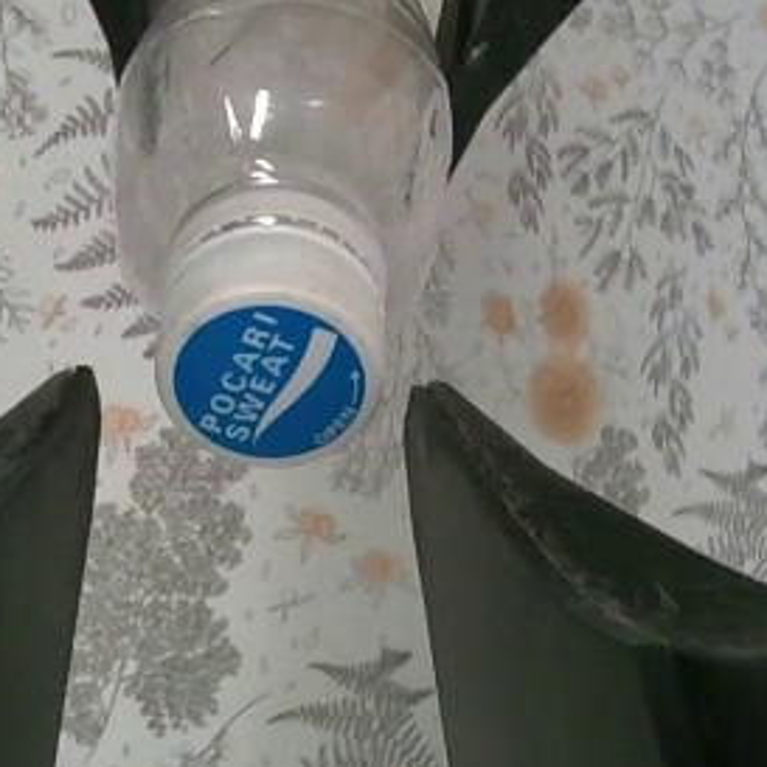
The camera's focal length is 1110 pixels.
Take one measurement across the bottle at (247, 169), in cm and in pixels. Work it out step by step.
Physical span ≈ 6.0 cm
Endpoints: (116, 169), (450, 169)
Span in the image = 450 − 116 = 334 px
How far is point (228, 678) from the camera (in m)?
0.449
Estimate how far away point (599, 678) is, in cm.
6.6
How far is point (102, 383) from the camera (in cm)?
44.7
